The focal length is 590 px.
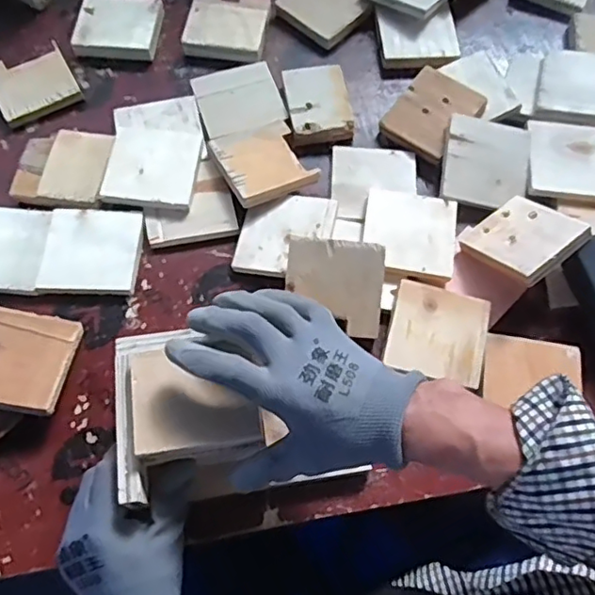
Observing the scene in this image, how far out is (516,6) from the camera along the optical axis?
75.2 centimetres

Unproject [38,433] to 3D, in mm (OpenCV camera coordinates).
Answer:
(-226, 120, 524)

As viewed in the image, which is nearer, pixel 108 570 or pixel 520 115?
pixel 108 570

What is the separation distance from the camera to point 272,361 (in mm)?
407

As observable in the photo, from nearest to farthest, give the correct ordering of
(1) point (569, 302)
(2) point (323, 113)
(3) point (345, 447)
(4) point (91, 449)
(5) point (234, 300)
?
1. (3) point (345, 447)
2. (5) point (234, 300)
3. (4) point (91, 449)
4. (1) point (569, 302)
5. (2) point (323, 113)

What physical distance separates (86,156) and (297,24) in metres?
0.296

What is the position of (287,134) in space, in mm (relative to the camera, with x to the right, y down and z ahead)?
(-10, -172, 646)

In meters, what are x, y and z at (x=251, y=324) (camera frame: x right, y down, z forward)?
(-0.032, 0.020, 0.421)

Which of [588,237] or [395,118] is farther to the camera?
[395,118]

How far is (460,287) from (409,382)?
8.06 inches

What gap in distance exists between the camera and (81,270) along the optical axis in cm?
58.9

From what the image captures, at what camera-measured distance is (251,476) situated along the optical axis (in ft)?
1.366

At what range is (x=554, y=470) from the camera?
1.153 feet

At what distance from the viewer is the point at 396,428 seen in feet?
1.257

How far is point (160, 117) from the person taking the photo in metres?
0.664

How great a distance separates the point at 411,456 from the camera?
1.257ft

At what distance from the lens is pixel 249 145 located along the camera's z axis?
619 millimetres

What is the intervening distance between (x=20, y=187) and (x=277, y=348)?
0.368 metres

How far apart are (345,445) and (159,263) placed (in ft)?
0.987

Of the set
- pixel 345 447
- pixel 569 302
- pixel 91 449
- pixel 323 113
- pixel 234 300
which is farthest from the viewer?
pixel 323 113

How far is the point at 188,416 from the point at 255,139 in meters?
0.318

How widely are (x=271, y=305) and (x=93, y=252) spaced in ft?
0.810

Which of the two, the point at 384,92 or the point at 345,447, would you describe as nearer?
the point at 345,447
